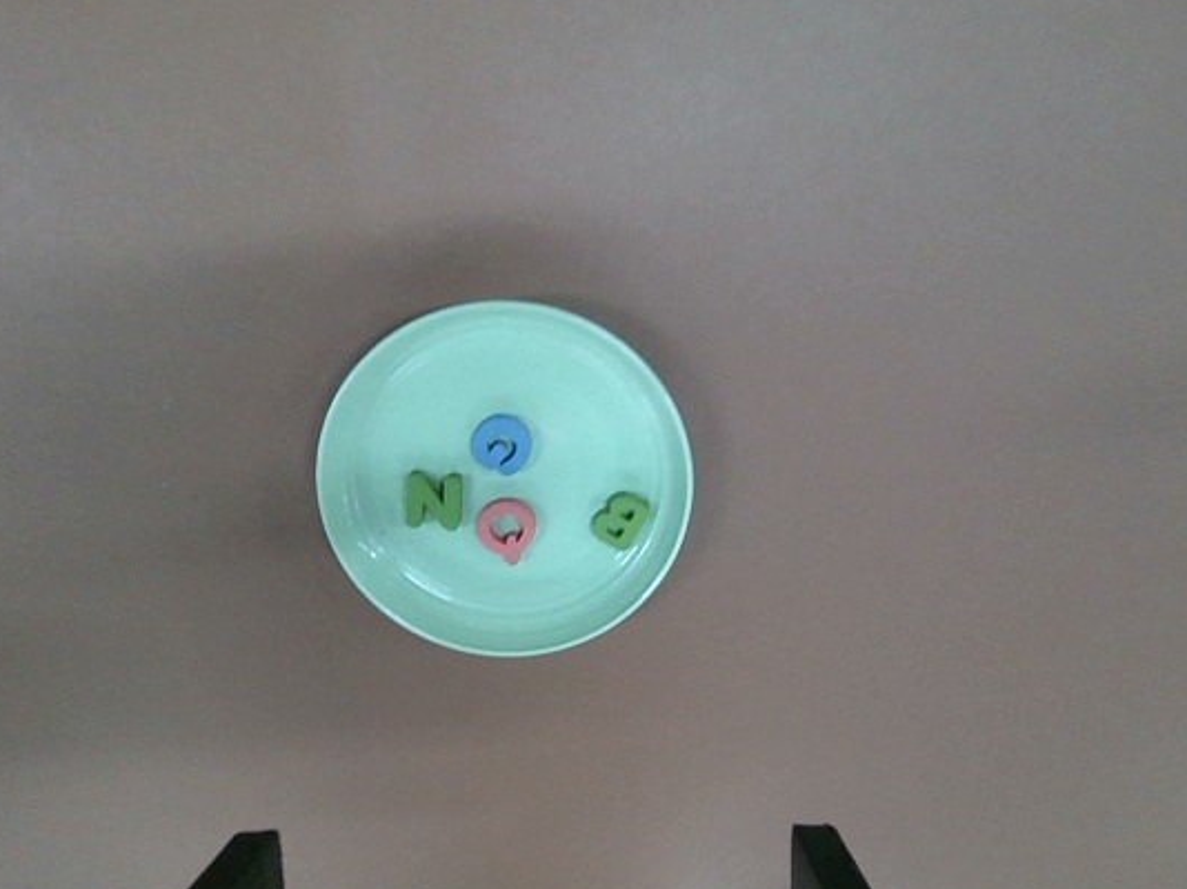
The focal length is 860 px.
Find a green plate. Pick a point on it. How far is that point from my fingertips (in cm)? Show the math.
Where the fingertips would meet: pixel (537, 843), depth ≈ 16.4 cm
Green plate: pixel (419, 447), depth ≈ 46.8 cm
Forward = object depth − fingertip depth = 46.8 − 16.4 = 30.4 cm
Right of the fingertips ≈ -8.4 cm
Down from the fingertips ≈ -10.5 cm
Total distance = √(forward² + right² + down²) = √(30.4² + (-8.4)² + (-10.5)²) = 33.2 cm
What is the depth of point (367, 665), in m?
0.52
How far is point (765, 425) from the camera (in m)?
0.47
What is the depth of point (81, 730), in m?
0.53
